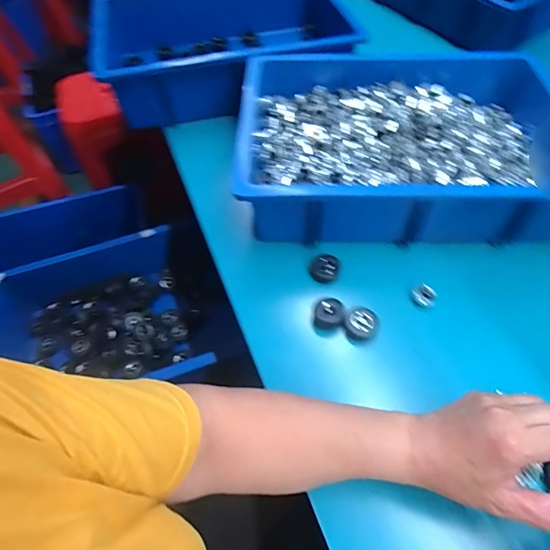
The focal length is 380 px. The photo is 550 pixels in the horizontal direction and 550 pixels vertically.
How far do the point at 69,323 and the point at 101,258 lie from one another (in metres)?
0.136

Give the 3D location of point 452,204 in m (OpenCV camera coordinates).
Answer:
(0.203, -0.082, 0.422)

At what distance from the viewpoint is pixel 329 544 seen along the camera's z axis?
0.362m

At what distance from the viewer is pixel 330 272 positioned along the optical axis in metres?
0.485

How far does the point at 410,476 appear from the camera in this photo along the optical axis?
310 millimetres

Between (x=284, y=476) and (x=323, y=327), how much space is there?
0.549 feet

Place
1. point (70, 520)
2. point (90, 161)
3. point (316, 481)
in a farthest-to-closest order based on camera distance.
point (90, 161)
point (316, 481)
point (70, 520)

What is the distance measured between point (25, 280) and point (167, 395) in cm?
61.8

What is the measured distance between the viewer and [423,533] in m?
0.362

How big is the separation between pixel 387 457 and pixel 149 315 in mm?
546

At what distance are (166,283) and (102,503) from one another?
581 millimetres

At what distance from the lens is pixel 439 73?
613mm

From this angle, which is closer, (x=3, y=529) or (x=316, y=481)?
(x=3, y=529)

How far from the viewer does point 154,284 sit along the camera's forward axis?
0.793m

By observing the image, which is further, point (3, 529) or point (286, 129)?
point (286, 129)

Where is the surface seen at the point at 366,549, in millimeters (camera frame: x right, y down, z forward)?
(85, 247, 360)

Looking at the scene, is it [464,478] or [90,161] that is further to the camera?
[90,161]

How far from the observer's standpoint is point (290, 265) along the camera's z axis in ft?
1.667

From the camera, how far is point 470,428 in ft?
0.951

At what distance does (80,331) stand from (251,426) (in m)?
0.552

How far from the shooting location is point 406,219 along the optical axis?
45.1 centimetres

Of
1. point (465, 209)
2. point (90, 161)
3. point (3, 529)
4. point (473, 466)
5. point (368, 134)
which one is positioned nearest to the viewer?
point (3, 529)

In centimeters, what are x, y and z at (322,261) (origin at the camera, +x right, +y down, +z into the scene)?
(6.3, -1.9, 48.9)
